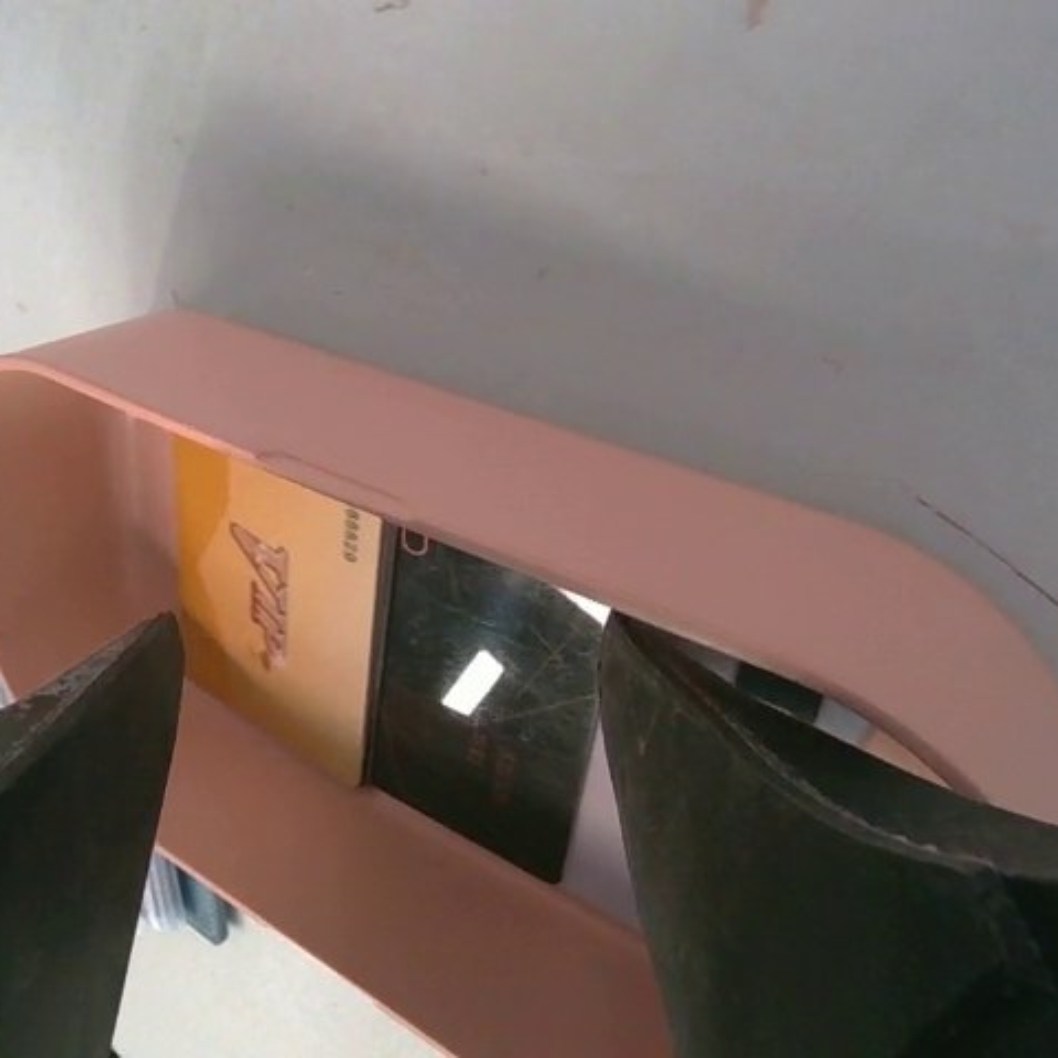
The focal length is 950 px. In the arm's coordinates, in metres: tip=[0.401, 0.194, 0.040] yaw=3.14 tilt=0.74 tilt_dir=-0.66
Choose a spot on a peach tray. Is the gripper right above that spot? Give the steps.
Peach tray: at (483, 957)
Spot straight below the gripper: (464, 580)
Offset right in the picture ≈ 0.018 m
Offset up in the picture ≈ -0.064 m
Picture right, in the arm's axes = (cos(yaw), sin(yaw)) = (cos(3.14), sin(3.14)) = (-1.000, 0.002)
Picture up, in the arm's axes = (-sin(yaw), cos(yaw)) = (-0.002, -1.000)
Move = offset right · picture right + offset up · picture up = 0.018 · (-1.000, 0.002) + (-0.064) · (-0.002, -1.000) = (-0.018, 0.064) m
New position = tip + move = (0.401, 0.194) + (-0.018, 0.064) = (0.383, 0.258) m
Distance to move = √((-0.018)² + 0.064²) = 0.066 m
Lined up (within 0.02 m)? 0.066 ≥ 0.02, so no
